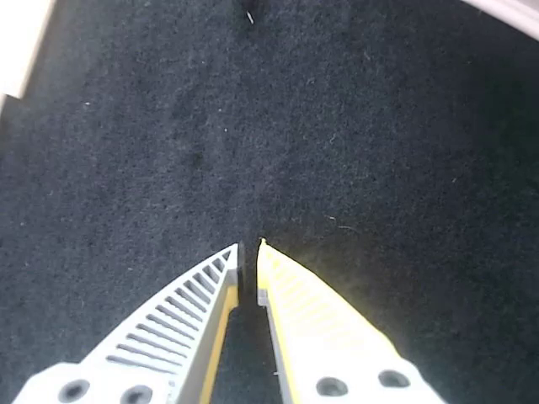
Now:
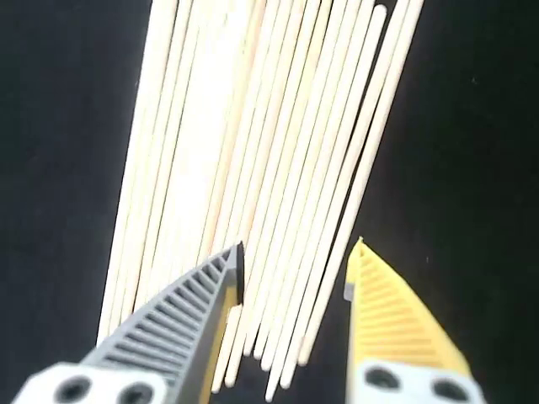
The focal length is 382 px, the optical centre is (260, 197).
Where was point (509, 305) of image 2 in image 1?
[264, 12]
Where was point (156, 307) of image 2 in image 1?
on the gripper
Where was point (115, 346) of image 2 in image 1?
on the gripper
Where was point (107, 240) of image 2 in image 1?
out of view
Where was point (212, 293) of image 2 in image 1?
on the gripper
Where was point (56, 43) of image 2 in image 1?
out of view
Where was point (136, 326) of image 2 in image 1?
on the gripper
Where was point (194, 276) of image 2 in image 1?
on the gripper
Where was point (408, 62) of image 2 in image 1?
out of view
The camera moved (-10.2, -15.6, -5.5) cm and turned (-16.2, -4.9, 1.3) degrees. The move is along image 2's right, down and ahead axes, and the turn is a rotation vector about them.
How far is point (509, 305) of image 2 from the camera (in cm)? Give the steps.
Match in image 1: (264, 12)
Lens distortion: small
Without the rotation = (264, 12) rotated by (16.2, 4.9, -1.3) degrees = (295, -149)
Parallax in y = -149 - 305 = -454 px
Pixels from centre = -149 - 197 = -346 px
Depth = (focal length × move down - pixels from centre × move ahead) / parallax = (382 × (-15.6) - (-346) × (-5.5)) / (-454) = (-5959.2 - 1903) / (-454) = -7862.2 / (-454) = 17.3 cm
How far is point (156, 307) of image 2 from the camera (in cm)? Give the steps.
Match in image 1: it moves with the camera, so can't triangulate
Estimated depth ≈ 10.1 cm
